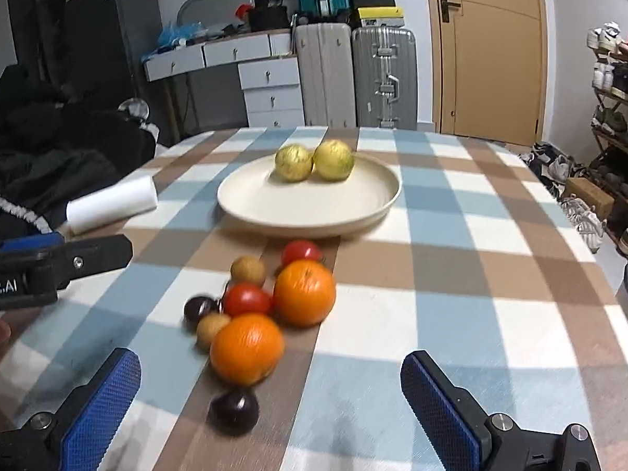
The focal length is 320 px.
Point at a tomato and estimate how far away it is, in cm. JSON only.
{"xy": [242, 299], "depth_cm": 20.2}
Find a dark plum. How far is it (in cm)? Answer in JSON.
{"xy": [233, 411], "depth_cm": 14.6}
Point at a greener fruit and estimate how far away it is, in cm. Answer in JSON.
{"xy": [334, 155], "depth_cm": 34.6}
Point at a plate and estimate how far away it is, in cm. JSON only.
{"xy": [314, 207], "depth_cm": 32.8}
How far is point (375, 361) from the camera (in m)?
0.179
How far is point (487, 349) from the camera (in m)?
0.168
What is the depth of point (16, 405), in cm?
16.9
